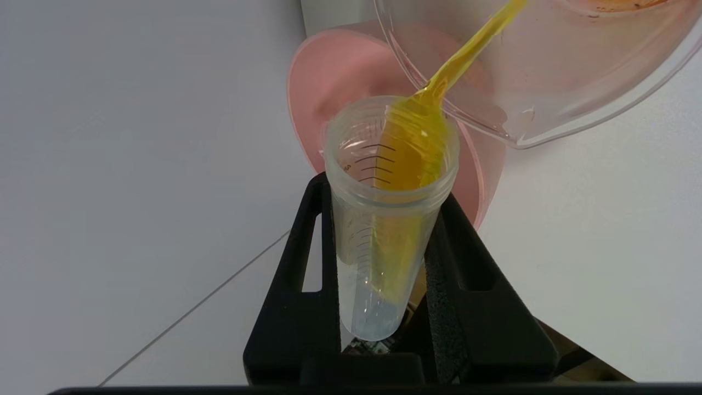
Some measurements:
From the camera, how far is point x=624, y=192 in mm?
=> around 196 mm
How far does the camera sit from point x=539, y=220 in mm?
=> around 250 mm
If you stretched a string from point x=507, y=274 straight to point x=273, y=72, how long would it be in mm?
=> around 268 mm
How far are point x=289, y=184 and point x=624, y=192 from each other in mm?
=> around 287 mm
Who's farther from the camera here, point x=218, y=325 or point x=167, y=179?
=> point x=218, y=325
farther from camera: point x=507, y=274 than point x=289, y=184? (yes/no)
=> no
